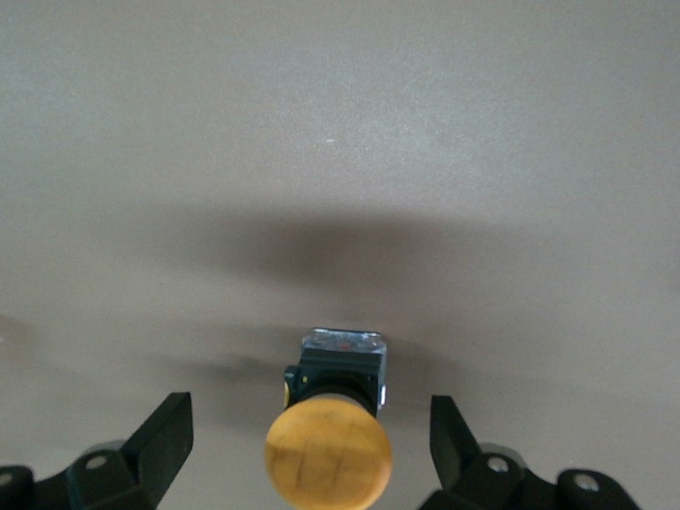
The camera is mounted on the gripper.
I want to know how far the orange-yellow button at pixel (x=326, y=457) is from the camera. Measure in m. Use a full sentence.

The orange-yellow button at pixel (x=326, y=457) sits 0.119 metres from the camera.

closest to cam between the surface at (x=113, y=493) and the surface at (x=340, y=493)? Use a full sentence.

For the surface at (x=113, y=493) versus the surface at (x=340, y=493), closer to the camera is the surface at (x=113, y=493).

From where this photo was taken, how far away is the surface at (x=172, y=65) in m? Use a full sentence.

The camera sees the surface at (x=172, y=65) at a depth of 0.180 metres.

